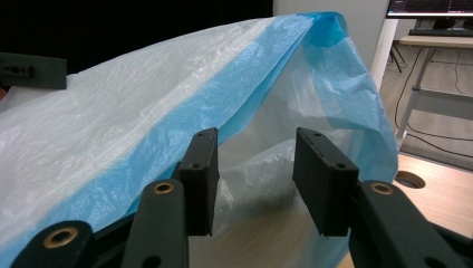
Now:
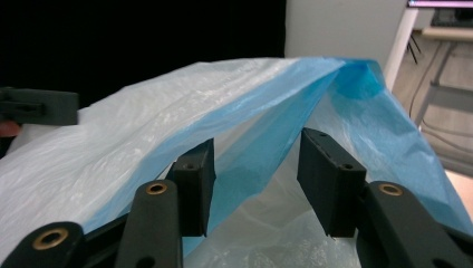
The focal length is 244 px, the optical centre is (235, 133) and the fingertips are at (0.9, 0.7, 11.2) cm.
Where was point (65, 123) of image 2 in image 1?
[53, 87]
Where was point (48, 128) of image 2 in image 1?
[36, 93]
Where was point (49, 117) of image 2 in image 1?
[37, 80]
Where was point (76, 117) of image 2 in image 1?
[65, 82]
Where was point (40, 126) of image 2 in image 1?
[28, 90]
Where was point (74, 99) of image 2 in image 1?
[62, 65]
